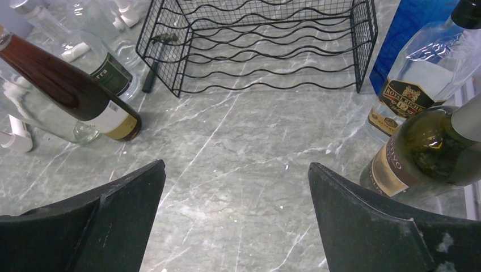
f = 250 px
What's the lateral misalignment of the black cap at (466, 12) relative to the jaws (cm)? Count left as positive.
-18.8

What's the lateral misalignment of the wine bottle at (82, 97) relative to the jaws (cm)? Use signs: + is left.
25.6

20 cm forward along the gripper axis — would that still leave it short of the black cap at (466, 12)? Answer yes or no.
no

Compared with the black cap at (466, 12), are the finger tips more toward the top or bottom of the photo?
bottom

